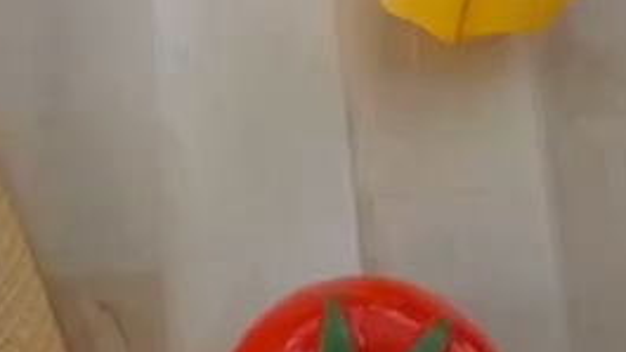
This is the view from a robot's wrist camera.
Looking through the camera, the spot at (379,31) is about 22 centimeters away.
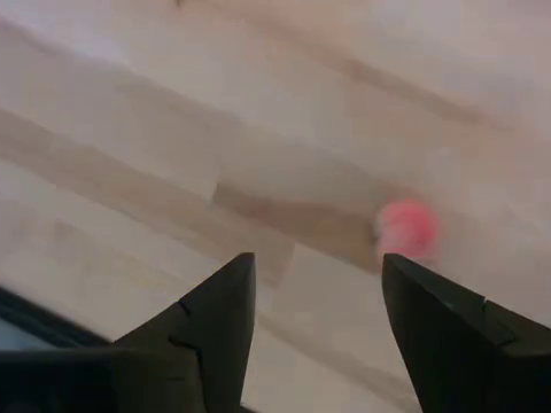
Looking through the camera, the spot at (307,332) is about 20 centimeters away.
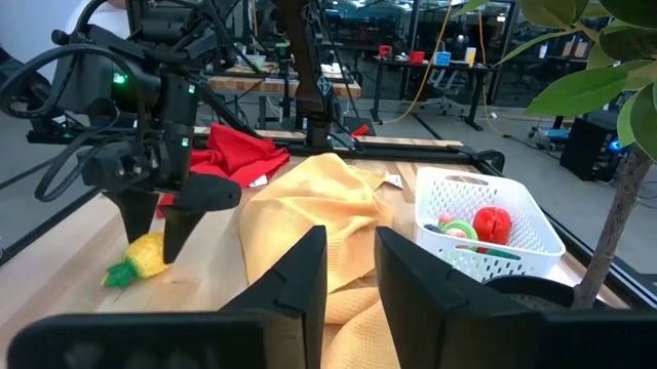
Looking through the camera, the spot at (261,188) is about 61 centimeters away.
